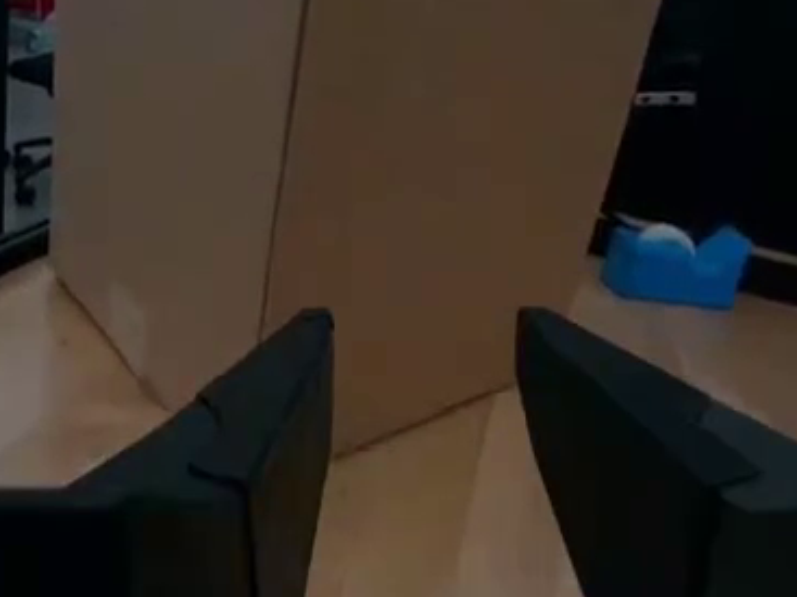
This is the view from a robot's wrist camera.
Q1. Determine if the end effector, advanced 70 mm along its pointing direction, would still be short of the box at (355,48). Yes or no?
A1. yes

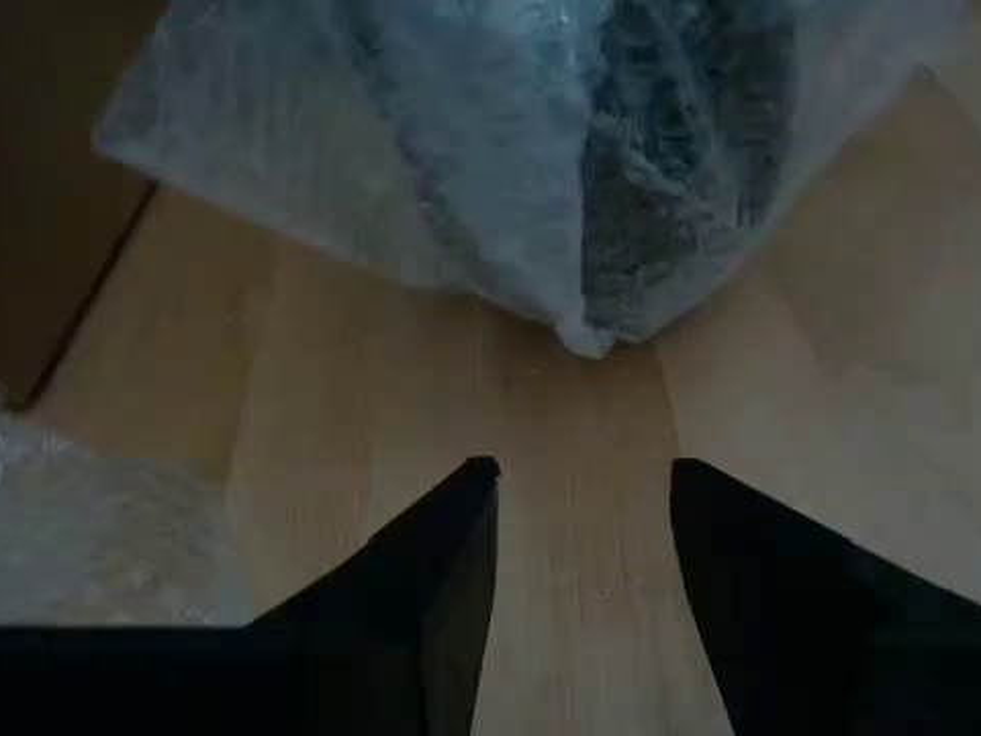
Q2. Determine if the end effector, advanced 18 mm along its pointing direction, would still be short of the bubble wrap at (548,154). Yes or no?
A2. yes

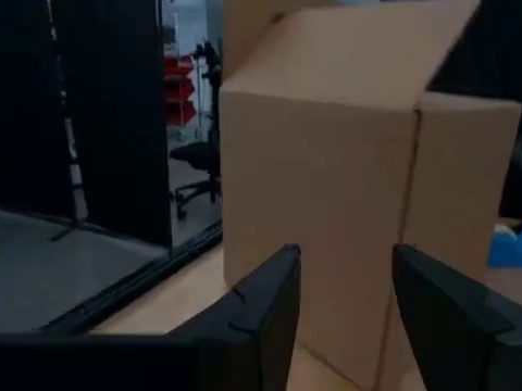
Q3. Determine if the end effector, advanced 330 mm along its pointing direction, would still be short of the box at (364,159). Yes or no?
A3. no

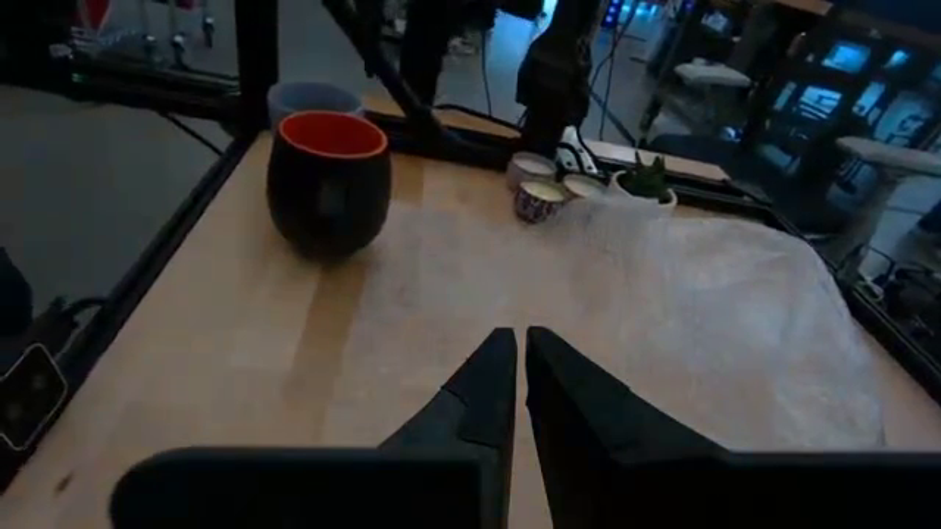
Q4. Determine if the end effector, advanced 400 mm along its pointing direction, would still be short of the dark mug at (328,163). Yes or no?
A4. no

